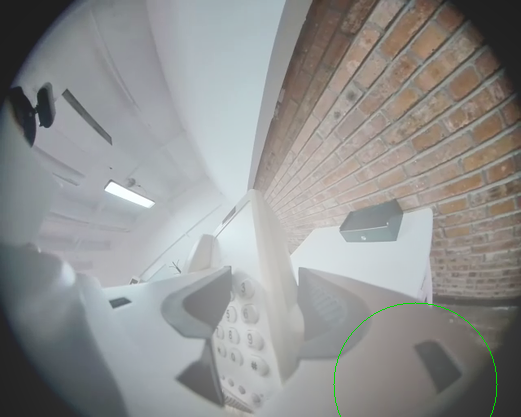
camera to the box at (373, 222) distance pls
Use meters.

0.36 m

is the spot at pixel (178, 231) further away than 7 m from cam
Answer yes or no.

no

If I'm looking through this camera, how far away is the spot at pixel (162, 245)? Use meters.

2.71 m

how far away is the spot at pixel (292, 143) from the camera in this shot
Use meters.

0.59 m

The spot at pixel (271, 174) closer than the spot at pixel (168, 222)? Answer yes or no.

yes

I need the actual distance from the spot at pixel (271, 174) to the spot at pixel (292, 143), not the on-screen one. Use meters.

0.40 m

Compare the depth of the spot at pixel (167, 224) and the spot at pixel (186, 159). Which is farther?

the spot at pixel (167, 224)

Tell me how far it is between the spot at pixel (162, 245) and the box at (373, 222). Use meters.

4.00 m

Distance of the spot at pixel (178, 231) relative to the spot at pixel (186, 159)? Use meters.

1.84 m

